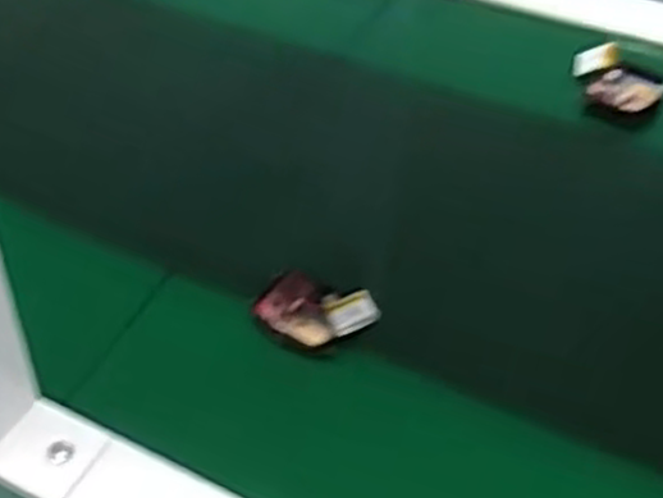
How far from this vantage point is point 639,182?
2.104 feet

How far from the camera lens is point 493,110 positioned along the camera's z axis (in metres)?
0.674

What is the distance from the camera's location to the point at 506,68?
2.201 feet

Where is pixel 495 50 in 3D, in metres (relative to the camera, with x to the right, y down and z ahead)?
(0.106, -0.131, 0.672)

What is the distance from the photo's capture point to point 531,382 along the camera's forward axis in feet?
2.206

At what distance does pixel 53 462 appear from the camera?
396mm

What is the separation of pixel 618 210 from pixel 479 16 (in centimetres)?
15.7

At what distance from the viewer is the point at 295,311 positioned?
0.462 metres

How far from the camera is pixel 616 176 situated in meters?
0.648

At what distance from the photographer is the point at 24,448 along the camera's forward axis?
39.8 centimetres

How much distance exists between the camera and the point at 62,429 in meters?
0.407

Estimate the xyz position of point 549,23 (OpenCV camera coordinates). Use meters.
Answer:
(0.139, -0.146, 0.663)

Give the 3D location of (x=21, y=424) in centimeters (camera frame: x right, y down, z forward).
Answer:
(-13.4, 7.5, 40.5)
